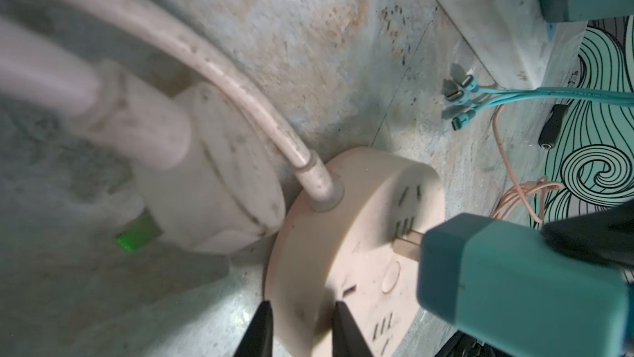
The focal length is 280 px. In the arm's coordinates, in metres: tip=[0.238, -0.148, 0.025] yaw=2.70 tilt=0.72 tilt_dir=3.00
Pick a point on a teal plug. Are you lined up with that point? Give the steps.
Teal plug: pixel (516, 295)
Spot straight below the gripper: (297, 316)
Error right in the image ≈ 0.032 m
Error up in the image ≈ 0.023 m
Image right, in the arm's axes = (cos(yaw), sin(yaw)) = (cos(2.70), sin(2.70)) = (-0.904, 0.427)
Image up, in the arm's axes = (-sin(yaw), cos(yaw)) = (-0.427, -0.904)
Move = error right · image right + error up · image up = 0.032 · (-0.904, 0.427) + 0.023 · (-0.427, -0.904) = (-0.039, -0.007) m
Target = tip + move = (0.238, -0.148) + (-0.039, -0.007) = (0.199, -0.155) m
Distance to move = √((-0.039)² + (-0.007)²) = 0.040 m
Lined up (within 0.02 m)? 0.040 ≥ 0.02, so no
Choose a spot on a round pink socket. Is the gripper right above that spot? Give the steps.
Round pink socket: pixel (359, 244)
Spot straight below the gripper: (297, 316)
Error right in the image ≈ 0.022 m
Error up in the image ≈ 0.021 m
Image right, in the arm's axes = (cos(yaw), sin(yaw)) = (cos(2.70), sin(2.70)) = (-0.904, 0.427)
Image up, in the arm's axes = (-sin(yaw), cos(yaw)) = (-0.427, -0.904)
Move = error right · image right + error up · image up = 0.022 · (-0.904, 0.427) + 0.021 · (-0.427, -0.904) = (-0.029, -0.010) m
Target = tip + move = (0.238, -0.148) + (-0.029, -0.010) = (0.209, -0.158) m
Distance to move = √((-0.029)² + (-0.010)²) = 0.031 m
Lined up (within 0.02 m)? 0.031 ≥ 0.02, so no
